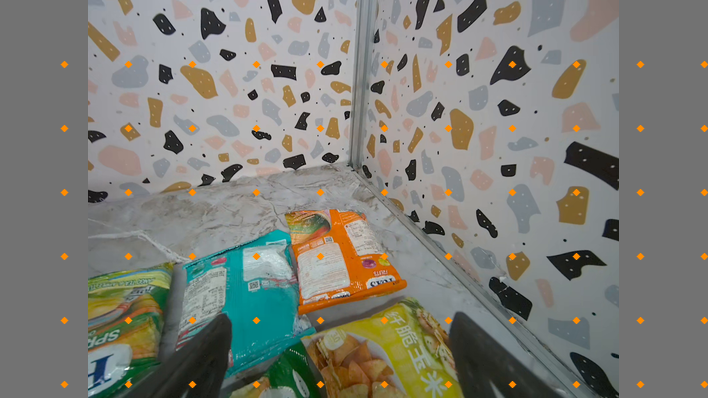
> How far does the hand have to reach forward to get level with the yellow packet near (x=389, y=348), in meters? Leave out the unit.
0.050
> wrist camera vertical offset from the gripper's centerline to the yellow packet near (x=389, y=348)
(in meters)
down: 0.097
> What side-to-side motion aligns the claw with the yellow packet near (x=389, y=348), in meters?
right: 0.038
